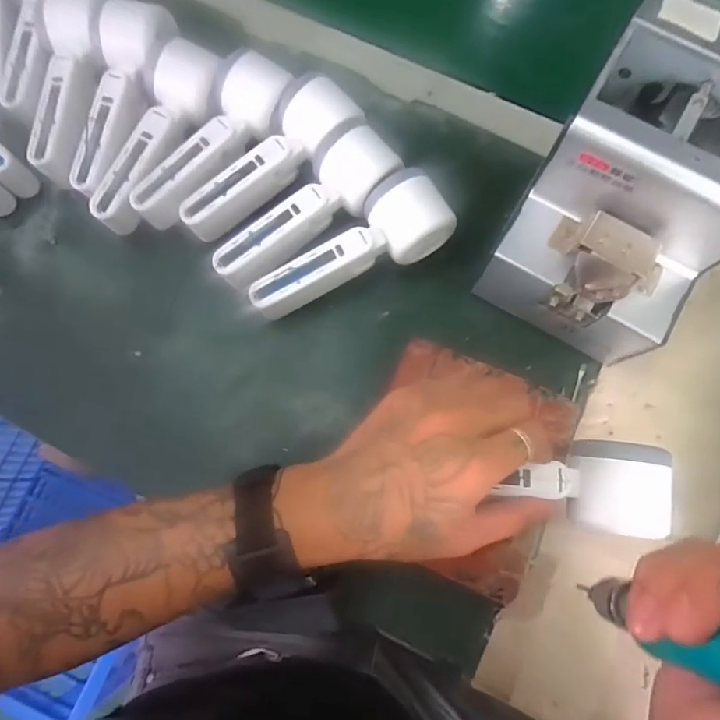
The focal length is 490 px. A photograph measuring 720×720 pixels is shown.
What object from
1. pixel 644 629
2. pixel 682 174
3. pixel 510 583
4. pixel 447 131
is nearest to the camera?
pixel 644 629

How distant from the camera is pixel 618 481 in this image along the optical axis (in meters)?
0.30

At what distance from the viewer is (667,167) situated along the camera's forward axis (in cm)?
27.3

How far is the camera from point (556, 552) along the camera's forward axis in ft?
1.16

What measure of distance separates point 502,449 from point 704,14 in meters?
0.28

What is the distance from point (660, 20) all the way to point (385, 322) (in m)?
0.26

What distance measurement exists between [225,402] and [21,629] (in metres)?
0.19

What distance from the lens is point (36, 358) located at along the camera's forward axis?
38.7 cm

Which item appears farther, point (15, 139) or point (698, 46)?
point (15, 139)

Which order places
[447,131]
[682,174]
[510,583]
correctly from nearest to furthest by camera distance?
[682,174], [510,583], [447,131]

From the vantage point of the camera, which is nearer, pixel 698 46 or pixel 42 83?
pixel 698 46

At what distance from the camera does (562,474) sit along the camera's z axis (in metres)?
0.30

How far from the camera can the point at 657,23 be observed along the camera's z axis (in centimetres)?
28.7

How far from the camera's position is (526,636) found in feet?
1.13

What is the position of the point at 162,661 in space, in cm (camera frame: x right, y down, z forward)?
(-18.8, 28.8, 46.8)

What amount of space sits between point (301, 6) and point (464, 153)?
3.579 feet

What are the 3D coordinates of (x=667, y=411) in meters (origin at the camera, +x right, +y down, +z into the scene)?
(0.237, 0.039, 0.378)

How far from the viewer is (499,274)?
38.6 centimetres

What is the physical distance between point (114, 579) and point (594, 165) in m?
0.35

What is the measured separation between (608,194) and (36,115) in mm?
428

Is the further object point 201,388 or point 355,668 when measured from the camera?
point 355,668

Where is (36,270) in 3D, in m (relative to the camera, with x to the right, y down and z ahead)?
(-0.270, -0.075, 0.409)

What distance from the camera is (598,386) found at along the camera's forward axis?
384 millimetres
